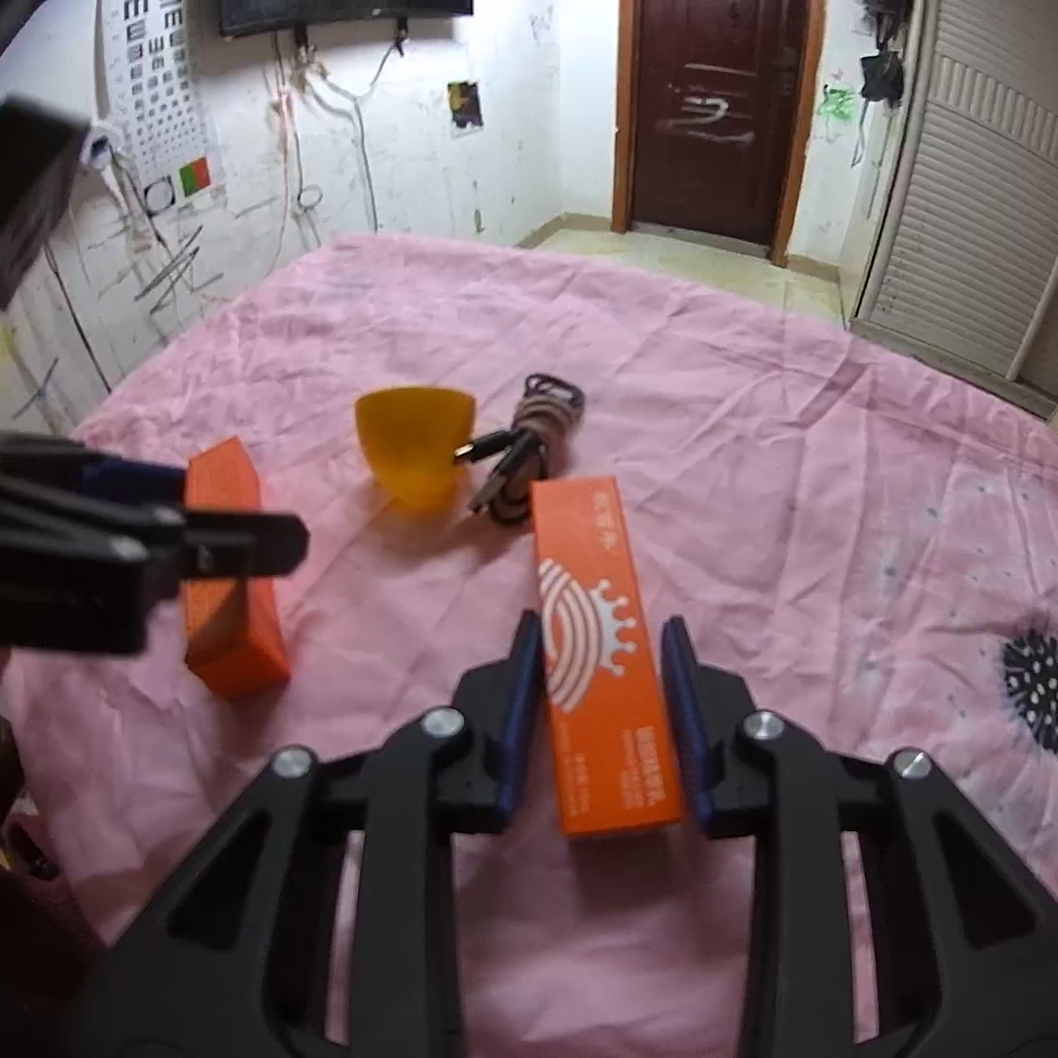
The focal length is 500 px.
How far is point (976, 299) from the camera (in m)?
1.374
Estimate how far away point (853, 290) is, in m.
1.695
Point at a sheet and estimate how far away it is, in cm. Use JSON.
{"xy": [860, 534], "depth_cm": 15.6}
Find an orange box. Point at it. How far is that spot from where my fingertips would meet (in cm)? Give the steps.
Where the fingertips would meet: at (604, 651), depth ≈ 12.9 cm
Orange box: at (616, 766), depth ≈ 8.8 cm
Ahead = object depth - fingertip depth = 8.8 - 12.9 = -4.1 cm
Right of the fingertips ≈ 0.2 cm
Down from the fingertips ≈ 1.2 cm
Total distance = √(ahead² + right² + down²) = √((-4.1)² + 0.2² + 1.2²) = 4.3 cm
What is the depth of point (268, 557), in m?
0.115
